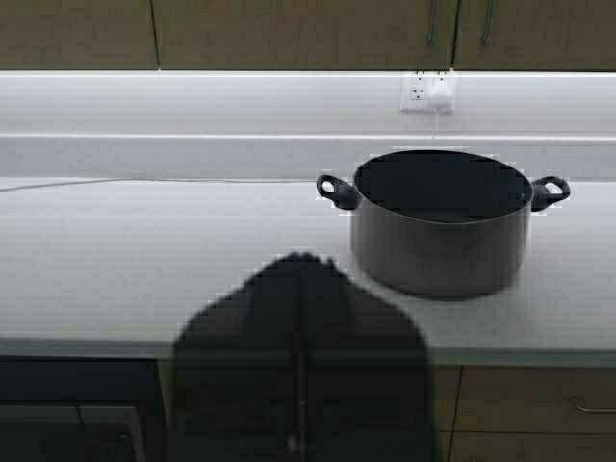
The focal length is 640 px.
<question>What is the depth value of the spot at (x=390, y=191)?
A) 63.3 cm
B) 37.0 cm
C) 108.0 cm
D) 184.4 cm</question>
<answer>C) 108.0 cm</answer>
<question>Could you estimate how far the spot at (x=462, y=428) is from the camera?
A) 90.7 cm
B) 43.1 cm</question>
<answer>A) 90.7 cm</answer>
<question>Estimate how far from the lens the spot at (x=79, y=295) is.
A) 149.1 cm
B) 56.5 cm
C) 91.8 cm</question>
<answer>C) 91.8 cm</answer>
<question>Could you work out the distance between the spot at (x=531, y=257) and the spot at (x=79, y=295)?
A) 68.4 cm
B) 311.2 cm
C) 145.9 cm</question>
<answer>A) 68.4 cm</answer>
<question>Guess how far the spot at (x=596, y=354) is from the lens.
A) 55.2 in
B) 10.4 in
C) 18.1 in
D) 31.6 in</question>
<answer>D) 31.6 in</answer>
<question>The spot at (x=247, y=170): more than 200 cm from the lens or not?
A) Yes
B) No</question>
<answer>B) No</answer>
